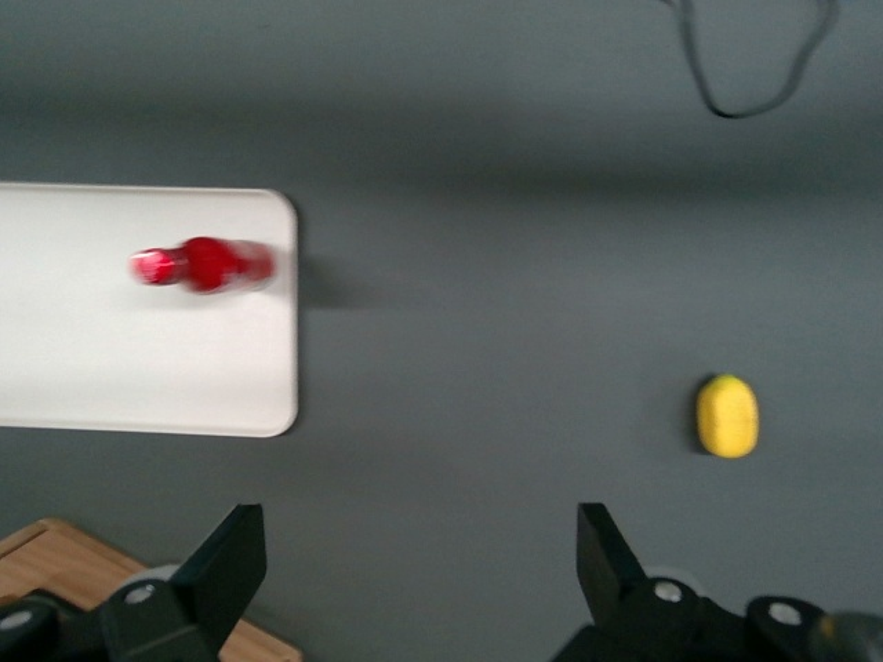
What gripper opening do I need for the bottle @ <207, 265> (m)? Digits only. 0.047
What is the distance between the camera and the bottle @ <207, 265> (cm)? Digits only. 43.8
